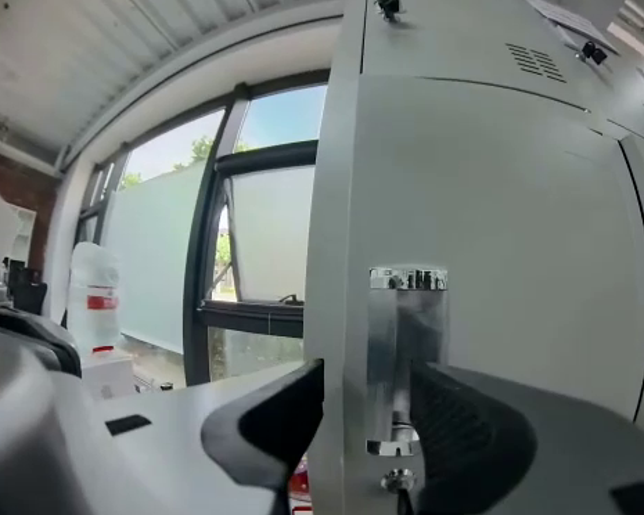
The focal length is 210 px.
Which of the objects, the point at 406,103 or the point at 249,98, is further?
the point at 249,98

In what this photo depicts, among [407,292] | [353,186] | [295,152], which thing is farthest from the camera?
[295,152]

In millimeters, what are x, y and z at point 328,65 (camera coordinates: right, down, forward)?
(-18, -1227, 1077)

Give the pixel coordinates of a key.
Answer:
(406, 512)

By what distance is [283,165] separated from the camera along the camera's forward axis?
1076 mm

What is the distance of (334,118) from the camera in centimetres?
15.6

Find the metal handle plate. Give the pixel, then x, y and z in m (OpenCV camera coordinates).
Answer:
[403,345], at (0.046, 0.052, 0.111)

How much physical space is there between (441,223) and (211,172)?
51.96 inches

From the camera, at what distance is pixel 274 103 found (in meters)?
1.244

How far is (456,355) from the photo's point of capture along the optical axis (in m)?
0.092

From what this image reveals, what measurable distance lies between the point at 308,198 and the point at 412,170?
99.9 cm

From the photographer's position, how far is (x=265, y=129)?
4.022ft

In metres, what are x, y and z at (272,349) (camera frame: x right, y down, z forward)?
(-0.263, 0.461, 1.027)

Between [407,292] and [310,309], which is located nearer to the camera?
[407,292]

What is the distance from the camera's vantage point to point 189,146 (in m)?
1.418

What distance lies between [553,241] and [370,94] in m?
0.181

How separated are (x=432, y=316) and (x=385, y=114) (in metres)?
0.148

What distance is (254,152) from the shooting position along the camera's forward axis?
1078 mm

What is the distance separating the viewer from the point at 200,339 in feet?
3.433
